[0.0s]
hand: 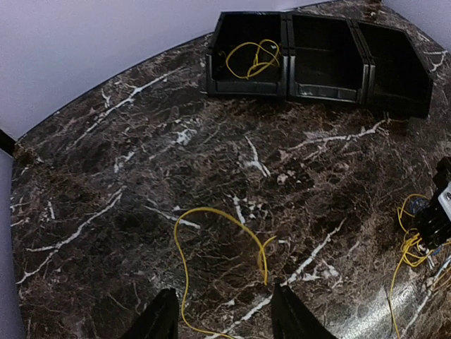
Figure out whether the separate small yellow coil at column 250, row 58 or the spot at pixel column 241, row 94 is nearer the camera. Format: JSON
{"answer": "spot at pixel column 241, row 94"}

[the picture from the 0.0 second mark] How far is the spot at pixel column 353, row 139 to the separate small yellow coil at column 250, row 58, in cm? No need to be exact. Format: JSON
{"answer_cm": 24}

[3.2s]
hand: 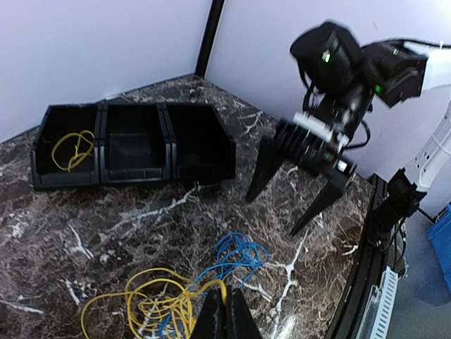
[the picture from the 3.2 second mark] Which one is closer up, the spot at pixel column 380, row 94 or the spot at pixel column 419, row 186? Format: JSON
{"answer": "spot at pixel column 380, row 94"}

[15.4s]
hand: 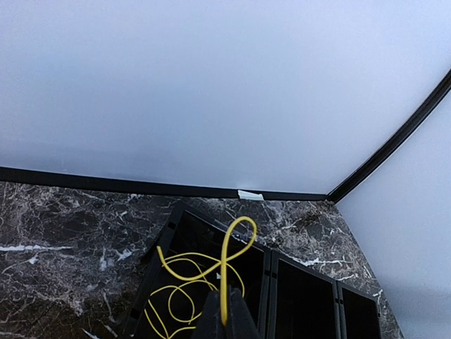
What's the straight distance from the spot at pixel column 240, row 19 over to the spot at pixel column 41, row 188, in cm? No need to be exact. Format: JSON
{"answer_cm": 29}

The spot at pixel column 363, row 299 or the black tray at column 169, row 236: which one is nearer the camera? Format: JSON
{"answer": "black tray at column 169, row 236"}

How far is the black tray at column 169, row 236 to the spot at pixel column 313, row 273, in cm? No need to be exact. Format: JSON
{"answer_cm": 19}

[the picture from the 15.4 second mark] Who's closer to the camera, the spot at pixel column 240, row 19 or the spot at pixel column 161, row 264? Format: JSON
{"answer": "spot at pixel column 161, row 264"}

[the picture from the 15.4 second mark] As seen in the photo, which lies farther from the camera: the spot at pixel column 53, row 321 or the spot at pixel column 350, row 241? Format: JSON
{"answer": "spot at pixel column 350, row 241"}

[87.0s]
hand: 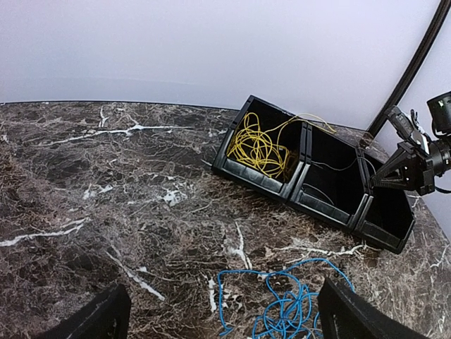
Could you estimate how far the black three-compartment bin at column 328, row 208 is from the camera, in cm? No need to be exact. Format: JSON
{"answer_cm": 34}

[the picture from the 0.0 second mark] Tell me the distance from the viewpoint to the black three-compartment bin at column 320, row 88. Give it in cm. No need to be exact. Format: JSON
{"answer_cm": 31}

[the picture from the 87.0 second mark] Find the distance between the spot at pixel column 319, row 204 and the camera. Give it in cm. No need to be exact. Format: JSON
{"answer_cm": 34}

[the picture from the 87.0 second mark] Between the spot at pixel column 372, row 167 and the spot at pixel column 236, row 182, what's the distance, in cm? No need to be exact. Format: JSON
{"answer_cm": 29}

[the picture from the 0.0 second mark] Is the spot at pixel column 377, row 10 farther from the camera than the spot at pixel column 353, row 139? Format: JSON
{"answer": true}

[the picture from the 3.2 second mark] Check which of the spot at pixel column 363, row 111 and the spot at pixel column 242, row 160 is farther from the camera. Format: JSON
{"answer": "spot at pixel column 242, row 160"}

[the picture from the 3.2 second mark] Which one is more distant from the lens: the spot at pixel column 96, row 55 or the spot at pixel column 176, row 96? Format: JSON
{"answer": "spot at pixel column 176, row 96"}

